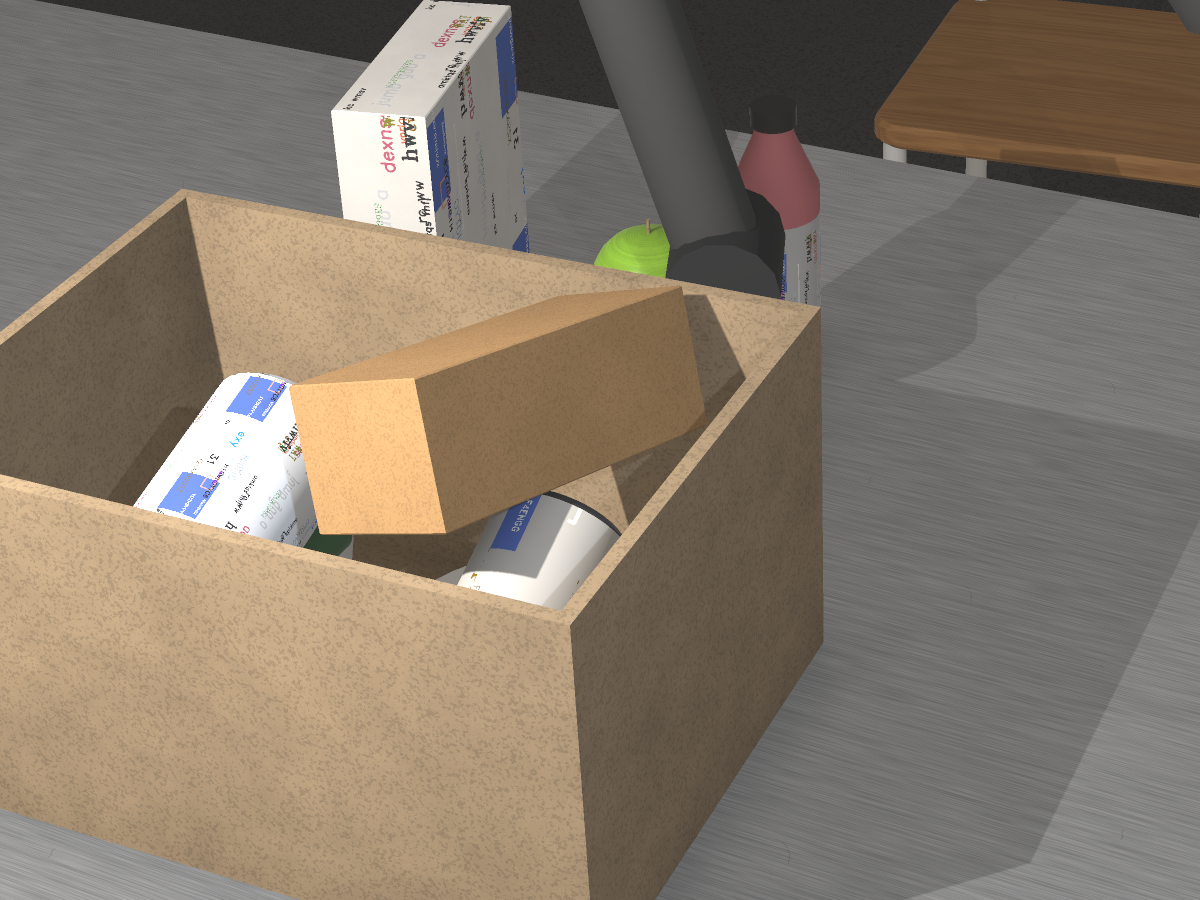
From the viewpoint, pixel (779, 249) is farther than pixel (321, 678) by approximately 1.2 feet.
From the viewpoint, pixel (141, 59) is farther than pixel (556, 837) by approximately 3.3 feet.
From the viewpoint, pixel (1095, 59) is farther than pixel (935, 681) by approximately 5.8 feet.
The image puts the box at (497, 412) at a depth of 4.2 feet.
The range from the camera to pixel (584, 326) is 4.3 feet.
A straight line from pixel (141, 59) to the box at (497, 412) would be 3.5 feet long.
